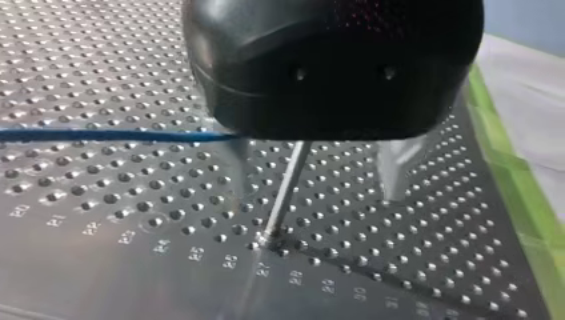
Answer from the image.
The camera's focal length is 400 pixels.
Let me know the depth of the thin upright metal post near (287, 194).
226 mm.
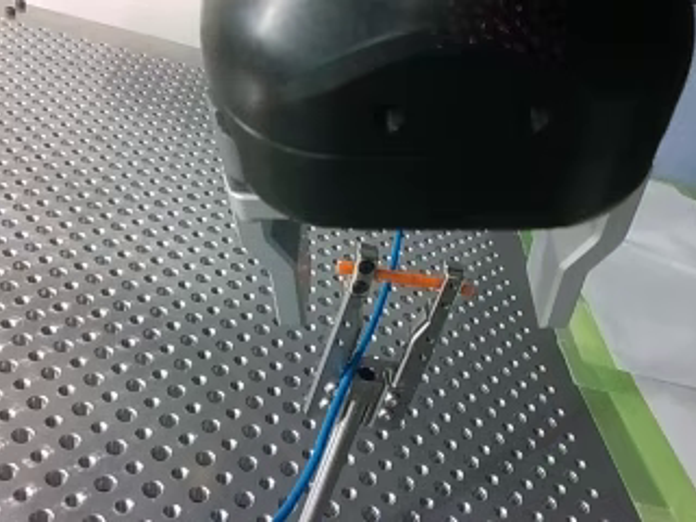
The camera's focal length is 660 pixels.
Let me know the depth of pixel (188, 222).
475 mm.
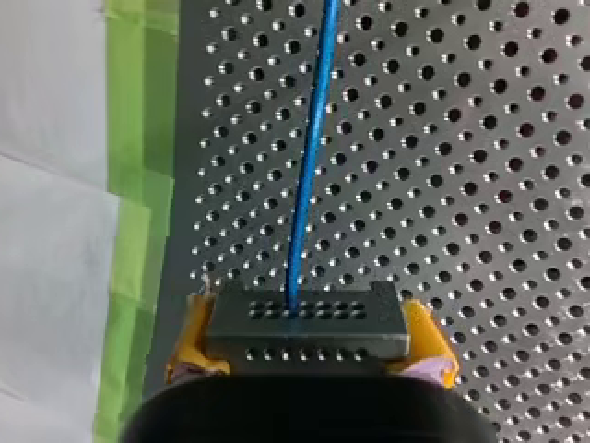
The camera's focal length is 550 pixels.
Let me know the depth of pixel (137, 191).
397 mm.
